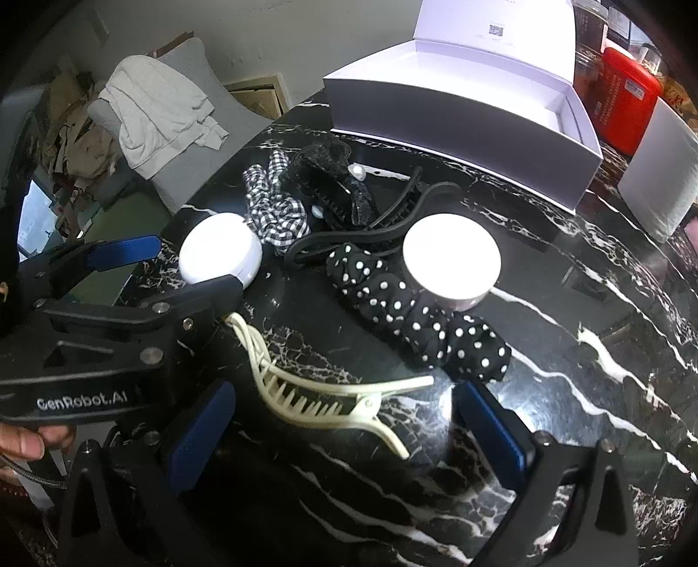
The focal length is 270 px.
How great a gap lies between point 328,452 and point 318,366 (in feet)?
0.142

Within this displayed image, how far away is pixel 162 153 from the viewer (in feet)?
1.783

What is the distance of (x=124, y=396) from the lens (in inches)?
2.04

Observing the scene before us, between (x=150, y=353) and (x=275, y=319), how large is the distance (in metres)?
0.086

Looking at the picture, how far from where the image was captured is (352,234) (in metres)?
0.133

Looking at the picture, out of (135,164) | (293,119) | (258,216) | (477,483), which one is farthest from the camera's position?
(135,164)

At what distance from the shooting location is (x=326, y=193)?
14.4 centimetres

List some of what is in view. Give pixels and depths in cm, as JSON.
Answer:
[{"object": "polka-dot scrunchie", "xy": [415, 314], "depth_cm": 10.8}, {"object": "black headband", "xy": [371, 236], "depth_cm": 13.1}, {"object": "white-lidded jar", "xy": [452, 257], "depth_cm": 12.0}, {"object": "white case", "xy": [220, 255], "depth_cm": 12.8}, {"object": "checked scrunchie", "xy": [279, 210], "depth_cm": 14.5}]

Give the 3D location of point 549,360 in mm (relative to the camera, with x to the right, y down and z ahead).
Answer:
(108, 31, 110)

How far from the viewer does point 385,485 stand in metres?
0.102

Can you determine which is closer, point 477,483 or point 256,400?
point 477,483

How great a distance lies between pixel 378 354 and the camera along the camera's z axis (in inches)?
5.06

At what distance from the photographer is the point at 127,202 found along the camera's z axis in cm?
59.3

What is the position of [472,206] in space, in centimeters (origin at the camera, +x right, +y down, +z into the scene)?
(8.4, -6.4, 15.7)

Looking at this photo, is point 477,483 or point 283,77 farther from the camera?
point 283,77

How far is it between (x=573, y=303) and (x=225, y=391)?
0.630ft

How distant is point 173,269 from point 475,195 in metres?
0.229

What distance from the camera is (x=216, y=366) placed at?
13.9cm
